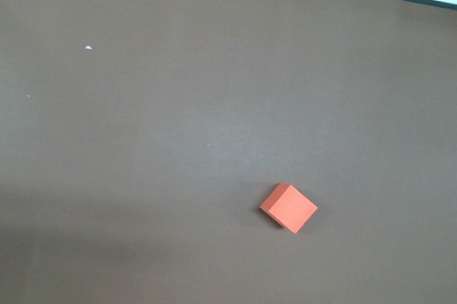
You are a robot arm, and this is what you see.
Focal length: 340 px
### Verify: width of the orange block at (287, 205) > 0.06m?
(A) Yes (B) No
A

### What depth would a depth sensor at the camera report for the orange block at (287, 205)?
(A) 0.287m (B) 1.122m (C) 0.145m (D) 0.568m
D

